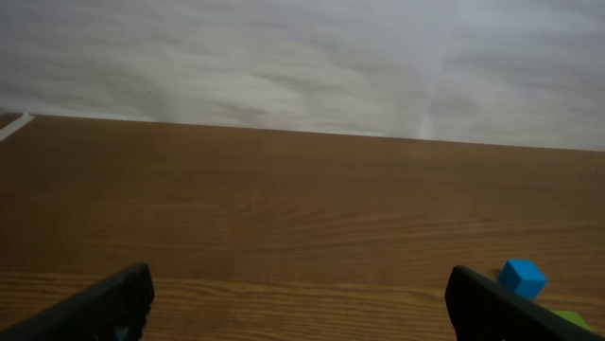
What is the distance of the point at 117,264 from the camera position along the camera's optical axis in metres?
0.311

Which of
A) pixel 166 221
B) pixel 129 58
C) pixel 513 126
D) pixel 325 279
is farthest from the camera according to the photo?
pixel 513 126

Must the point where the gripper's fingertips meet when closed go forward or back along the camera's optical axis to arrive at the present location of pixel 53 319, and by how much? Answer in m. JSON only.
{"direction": "back", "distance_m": 0.032}

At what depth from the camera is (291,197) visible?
43.2 cm

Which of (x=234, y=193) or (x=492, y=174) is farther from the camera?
(x=492, y=174)

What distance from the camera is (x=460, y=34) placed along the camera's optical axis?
544 millimetres

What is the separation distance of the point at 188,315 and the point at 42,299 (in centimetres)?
13.3

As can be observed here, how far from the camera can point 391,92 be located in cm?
59.7

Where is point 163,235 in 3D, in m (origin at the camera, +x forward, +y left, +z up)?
(0.352, 0.153, -0.074)

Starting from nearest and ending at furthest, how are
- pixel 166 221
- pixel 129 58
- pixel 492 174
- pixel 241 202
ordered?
pixel 166 221 < pixel 241 202 < pixel 492 174 < pixel 129 58

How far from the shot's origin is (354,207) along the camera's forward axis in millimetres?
422

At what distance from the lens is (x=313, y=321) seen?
27.1cm

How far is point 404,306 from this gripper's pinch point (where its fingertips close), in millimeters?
238

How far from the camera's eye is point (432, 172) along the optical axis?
522 millimetres

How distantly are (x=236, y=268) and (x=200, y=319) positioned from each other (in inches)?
2.47

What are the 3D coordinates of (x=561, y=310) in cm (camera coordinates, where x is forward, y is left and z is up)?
(29.9, -26.2, -13.6)

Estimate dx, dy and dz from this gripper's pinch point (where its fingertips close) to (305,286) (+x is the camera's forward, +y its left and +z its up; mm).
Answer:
(207, -10, -78)

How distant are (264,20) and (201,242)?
39.8 centimetres

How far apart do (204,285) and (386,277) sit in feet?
0.605

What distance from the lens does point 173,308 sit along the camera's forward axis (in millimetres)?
274

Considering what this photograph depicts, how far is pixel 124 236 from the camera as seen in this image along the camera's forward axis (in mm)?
346

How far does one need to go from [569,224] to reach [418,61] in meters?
0.350

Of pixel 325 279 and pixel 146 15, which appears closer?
pixel 325 279

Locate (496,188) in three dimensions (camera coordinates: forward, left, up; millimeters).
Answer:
(489, -323, -28)

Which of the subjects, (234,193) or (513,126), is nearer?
(234,193)

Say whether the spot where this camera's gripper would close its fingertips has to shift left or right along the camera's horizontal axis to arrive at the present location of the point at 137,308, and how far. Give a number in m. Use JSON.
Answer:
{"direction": "left", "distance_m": 0.048}

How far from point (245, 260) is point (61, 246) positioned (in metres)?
0.198
